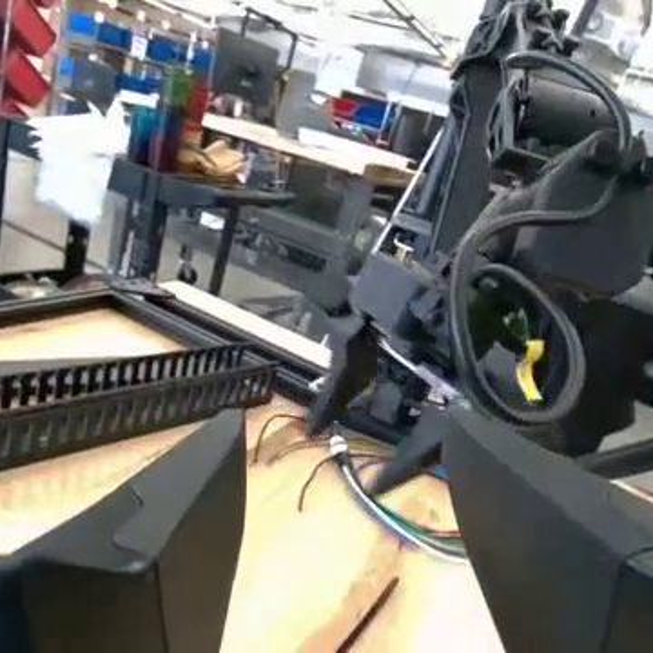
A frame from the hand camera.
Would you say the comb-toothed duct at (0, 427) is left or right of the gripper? left
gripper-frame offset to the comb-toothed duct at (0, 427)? left: 20.7 cm, then down: 13.7 cm, then forward: 24.6 cm
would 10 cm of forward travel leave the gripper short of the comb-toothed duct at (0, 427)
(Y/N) Y
